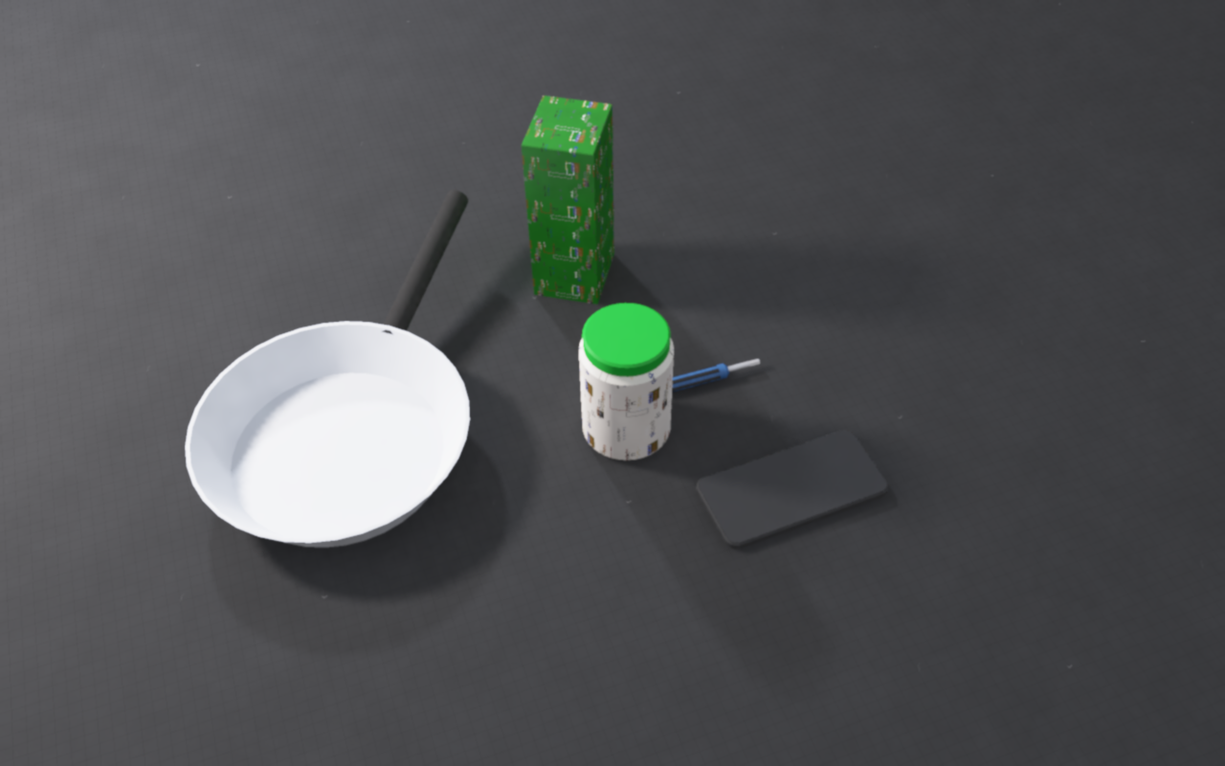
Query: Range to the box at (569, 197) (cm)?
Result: The estimated depth of the box at (569, 197) from the camera is 105.6 cm.
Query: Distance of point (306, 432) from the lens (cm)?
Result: Point (306, 432) has a depth from the camera of 104.8 cm.
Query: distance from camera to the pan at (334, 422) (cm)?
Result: The pan at (334, 422) has a depth from the camera of 105.5 cm.
